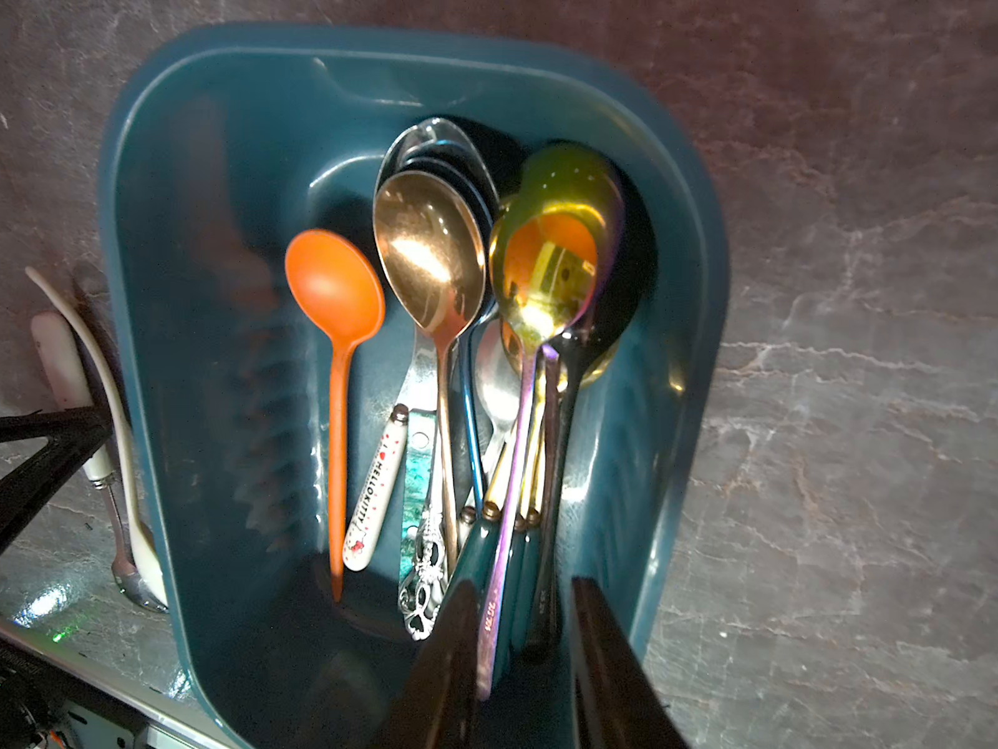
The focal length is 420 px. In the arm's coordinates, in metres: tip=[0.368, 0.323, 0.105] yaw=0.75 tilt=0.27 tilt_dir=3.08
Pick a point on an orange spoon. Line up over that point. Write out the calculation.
Orange spoon: at (332, 286)
Spot straight below the gripper: (556, 466)
Gap right in the image ≈ -0.086 m
Gap up in the image ≈ 0.059 m
Image right, in the arm's axes = (cos(yaw), sin(yaw)) = (cos(0.75), sin(0.75)) = (0.732, 0.682)
Image up, in the arm's axes = (-sin(yaw), cos(yaw)) = (-0.682, 0.732)
Move = gap right × image right + gap up × image up = -0.086 × (0.732, 0.682) + 0.059 × (-0.682, 0.732) = (-0.103, -0.015) m
Goal = tip + move = (0.368, 0.323) + (-0.103, -0.015) = (0.265, 0.308) m
Length of the move = √((-0.103)² + (-0.015)²) = 0.104 m
Lined up already (within 0.02 m)? 0.104 ≥ 0.02, so no
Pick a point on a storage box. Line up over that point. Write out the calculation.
Storage box: at (124, 325)
Spot straight below the gripper: (556, 466)
Gap right in the image ≈ -0.121 m
Gap up in the image ≈ 0.052 m
Image right, in the arm's axes = (cos(yaw), sin(yaw)) = (cos(0.75), sin(0.75)) = (0.732, 0.682)
Image up, in the arm's axes = (-sin(yaw), cos(yaw)) = (-0.682, 0.732)
Move = gap right × image right + gap up × image up = -0.121 × (0.732, 0.682) + 0.052 × (-0.682, 0.732) = (-0.124, -0.044) m
Goal = tip + move = (0.368, 0.323) + (-0.124, -0.044) = (0.244, 0.279) m
Length of the move = √((-0.124)² + (-0.044)²) = 0.132 m
Lined up already (within 0.02 m)? 0.132 ≥ 0.02, so no
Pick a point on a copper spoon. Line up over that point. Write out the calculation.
Copper spoon: at (429, 247)
Spot straight below the gripper: (556, 466)
Gap right in the image ≈ -0.042 m
Gap up in the image ≈ 0.072 m
Image right, in the arm's axes = (cos(yaw), sin(yaw)) = (cos(0.75), sin(0.75)) = (0.732, 0.682)
Image up, in the arm's axes = (-sin(yaw), cos(yaw)) = (-0.682, 0.732)
Move = gap right × image right + gap up × image up = -0.042 × (0.732, 0.682) + 0.072 × (-0.682, 0.732) = (-0.080, 0.024) m
Goal = tip + move = (0.368, 0.323) + (-0.080, 0.024) = (0.288, 0.347) m
Length of the move = √((-0.080)² + 0.024²) = 0.084 m
Lined up already (within 0.02 m)? 0.084 ≥ 0.02, so no
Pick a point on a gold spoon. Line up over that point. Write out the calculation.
Gold spoon: at (546, 271)
Spot straight below the gripper: (556, 466)
Gap right in the image ≈ -0.002 m
Gap up in the image ≈ 0.066 m
Image right, in the arm's axes = (cos(yaw), sin(yaw)) = (cos(0.75), sin(0.75)) = (0.732, 0.682)
Image up, in the arm's axes = (-sin(yaw), cos(yaw)) = (-0.682, 0.732)
Move = gap right × image right + gap up × image up = -0.002 × (0.732, 0.682) + 0.066 × (-0.682, 0.732) = (-0.046, 0.047) m
Goal = tip + move = (0.368, 0.323) + (-0.046, 0.047) = (0.322, 0.370) m
Length of the move = √((-0.046)² + 0.047²) = 0.066 m
Lined up already (within 0.02 m)? 0.066 ≥ 0.02, so no
